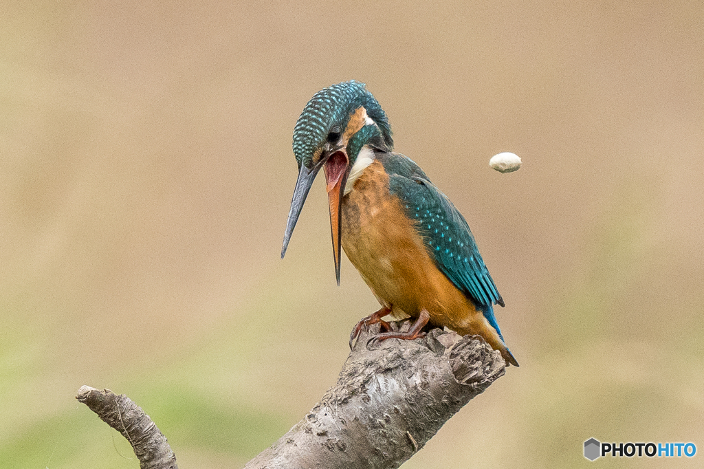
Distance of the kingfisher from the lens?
37.4 cm

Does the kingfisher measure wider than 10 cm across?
Nope

